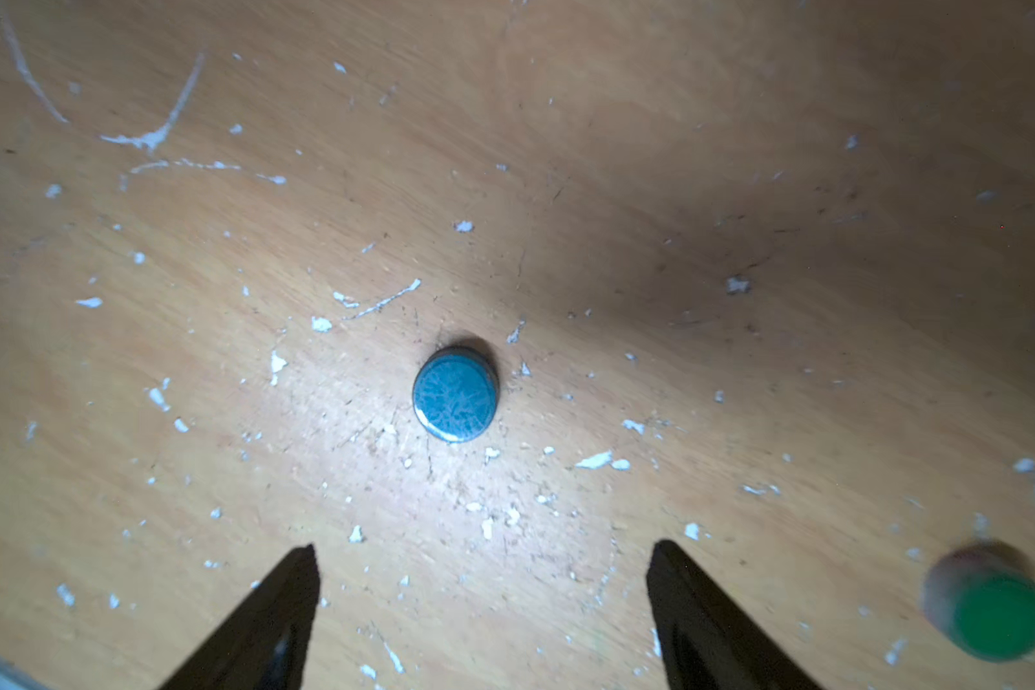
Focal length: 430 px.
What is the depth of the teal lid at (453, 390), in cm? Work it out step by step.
True size ≈ 3.2 cm
Edges: (418, 372), (496, 412)
Size in the image = sqrt((496 - 418)^2 + (412 - 372)^2) = 88 px
Distance from the camera = focal length * true size / size in the image = 430 * 3.2 / 88 = 15.6 cm
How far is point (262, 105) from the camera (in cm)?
17.1
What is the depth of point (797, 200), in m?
0.15
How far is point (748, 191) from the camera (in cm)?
15.5
